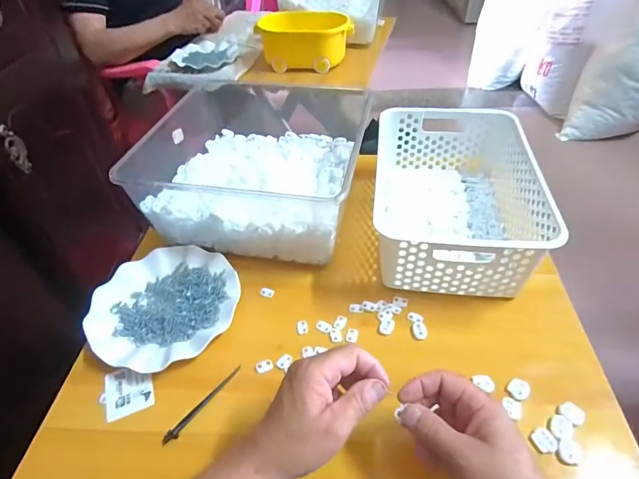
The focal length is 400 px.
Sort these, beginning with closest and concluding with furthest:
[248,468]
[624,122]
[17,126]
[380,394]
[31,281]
[248,468] → [380,394] → [17,126] → [31,281] → [624,122]

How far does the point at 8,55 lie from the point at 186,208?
47.1 cm

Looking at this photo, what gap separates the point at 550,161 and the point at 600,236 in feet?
1.217

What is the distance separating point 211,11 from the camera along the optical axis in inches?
47.65

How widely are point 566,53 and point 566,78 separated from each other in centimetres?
9.7

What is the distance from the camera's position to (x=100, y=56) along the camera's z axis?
1.151 m

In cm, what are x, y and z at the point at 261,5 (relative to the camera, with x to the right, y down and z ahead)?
(-35.1, -140.7, 243.2)

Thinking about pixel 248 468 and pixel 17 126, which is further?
pixel 17 126

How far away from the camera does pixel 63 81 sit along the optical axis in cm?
84.0

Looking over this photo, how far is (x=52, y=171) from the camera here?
81.2 centimetres

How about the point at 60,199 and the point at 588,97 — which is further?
the point at 588,97

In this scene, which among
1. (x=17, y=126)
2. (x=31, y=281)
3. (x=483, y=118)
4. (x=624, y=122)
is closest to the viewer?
(x=483, y=118)

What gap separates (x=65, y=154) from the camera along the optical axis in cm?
83.8

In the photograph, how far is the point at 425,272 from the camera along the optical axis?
0.485m

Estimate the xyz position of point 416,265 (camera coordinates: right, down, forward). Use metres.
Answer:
(0.115, 0.031, 0.479)

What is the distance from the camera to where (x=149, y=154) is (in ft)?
1.896

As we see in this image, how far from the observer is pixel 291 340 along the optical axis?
0.483 metres

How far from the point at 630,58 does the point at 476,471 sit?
175.5cm

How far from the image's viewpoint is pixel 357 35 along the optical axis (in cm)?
110.7

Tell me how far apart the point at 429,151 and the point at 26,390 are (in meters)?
0.861

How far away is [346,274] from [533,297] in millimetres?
240

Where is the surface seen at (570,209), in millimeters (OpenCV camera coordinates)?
(1075, -129, 1735)

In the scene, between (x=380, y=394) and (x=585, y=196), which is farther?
(x=585, y=196)
